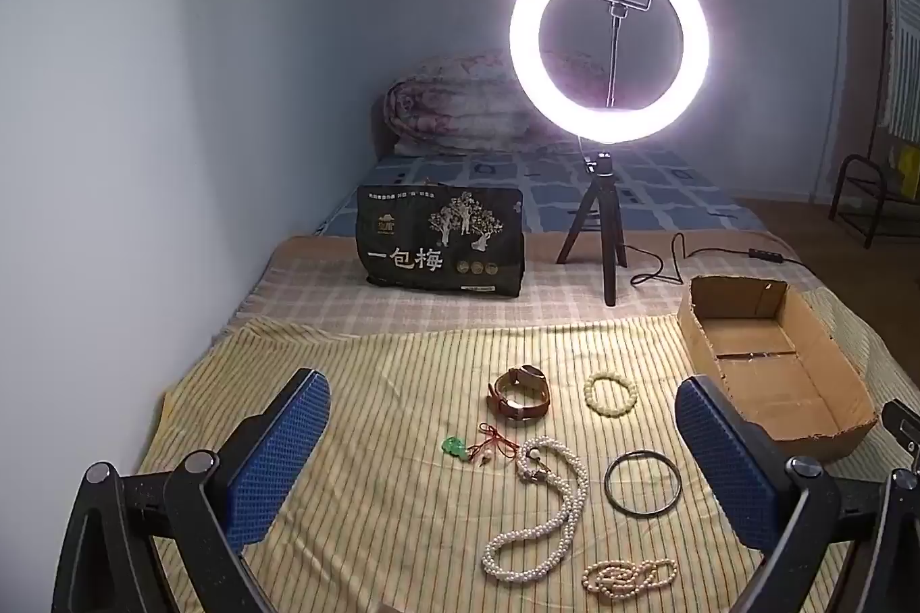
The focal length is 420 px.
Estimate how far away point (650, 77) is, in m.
0.47
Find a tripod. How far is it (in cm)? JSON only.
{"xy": [600, 167], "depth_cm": 53.7}
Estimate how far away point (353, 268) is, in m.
0.64
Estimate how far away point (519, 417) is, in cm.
38.3
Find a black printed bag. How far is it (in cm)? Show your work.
Location: (431, 237)
Edges: (437, 290), (442, 185)
Size in pixels = √((442 − 437)² + (290 − 185)²) = 105 px
True size ≈ 14.3 cm
Distance = focal length × true size / size in pixels = 420 × 14.3 / 105 = 57.2 cm
